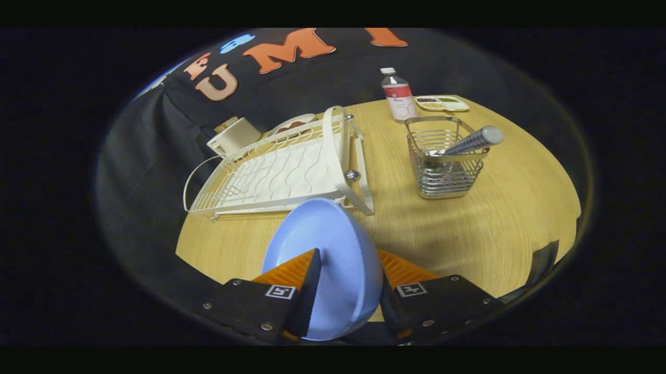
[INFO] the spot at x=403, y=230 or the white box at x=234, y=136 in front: spot at x=403, y=230
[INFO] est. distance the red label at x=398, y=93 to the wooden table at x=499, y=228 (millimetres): 360
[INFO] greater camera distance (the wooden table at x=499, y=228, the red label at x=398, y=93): red label
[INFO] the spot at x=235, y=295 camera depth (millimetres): 75
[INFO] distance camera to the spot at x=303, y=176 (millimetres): 410
